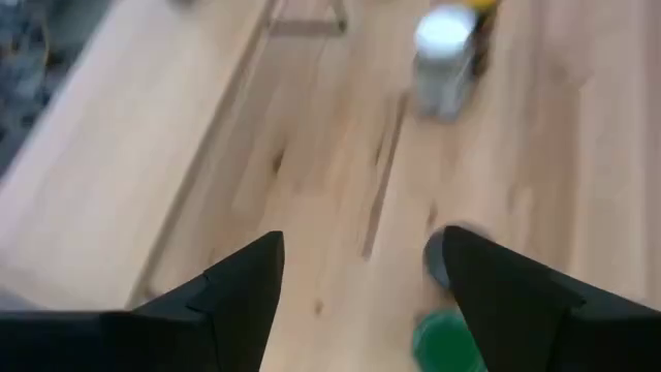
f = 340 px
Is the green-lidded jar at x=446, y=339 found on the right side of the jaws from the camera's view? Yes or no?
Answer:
yes
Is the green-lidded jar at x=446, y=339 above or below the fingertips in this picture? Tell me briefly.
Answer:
The green-lidded jar at x=446, y=339 appears below the fingertips in the picture.
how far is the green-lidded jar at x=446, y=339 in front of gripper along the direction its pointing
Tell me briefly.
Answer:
6.0 cm forward.
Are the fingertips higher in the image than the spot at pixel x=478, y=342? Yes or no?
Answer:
Yes.
